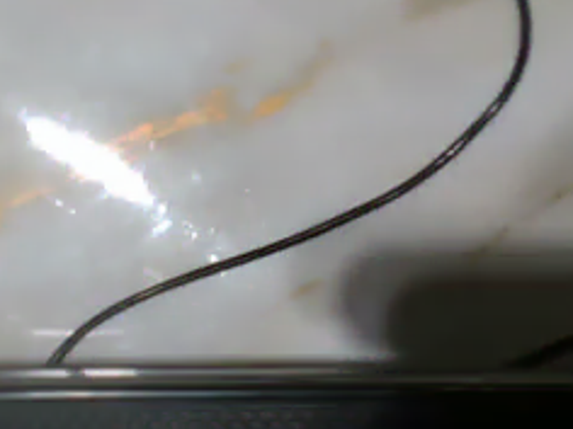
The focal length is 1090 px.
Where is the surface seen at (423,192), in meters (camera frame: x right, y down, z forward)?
(0.034, -0.005, 0.275)

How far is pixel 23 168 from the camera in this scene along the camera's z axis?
0.269m

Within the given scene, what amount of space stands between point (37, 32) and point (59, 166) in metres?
0.033

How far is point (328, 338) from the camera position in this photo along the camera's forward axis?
0.273m

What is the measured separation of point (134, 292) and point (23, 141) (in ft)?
0.152

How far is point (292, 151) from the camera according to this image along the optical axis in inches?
10.74

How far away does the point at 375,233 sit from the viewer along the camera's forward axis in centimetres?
27.4

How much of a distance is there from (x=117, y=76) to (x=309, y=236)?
0.062 metres

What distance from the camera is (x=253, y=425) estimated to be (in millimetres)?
199

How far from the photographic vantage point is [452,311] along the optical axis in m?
0.275

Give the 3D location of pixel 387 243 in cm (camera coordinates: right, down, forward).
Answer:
(2.5, 0.7, 27.4)

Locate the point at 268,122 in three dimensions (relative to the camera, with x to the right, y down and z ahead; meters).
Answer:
(-0.005, -0.023, 0.273)

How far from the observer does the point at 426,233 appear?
0.275m

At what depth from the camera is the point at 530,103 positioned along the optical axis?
0.909 ft

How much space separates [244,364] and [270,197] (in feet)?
0.138

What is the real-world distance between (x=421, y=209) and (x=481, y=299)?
0.027 meters

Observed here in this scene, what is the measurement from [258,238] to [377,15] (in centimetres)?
6.2

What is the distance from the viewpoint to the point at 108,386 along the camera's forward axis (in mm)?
197
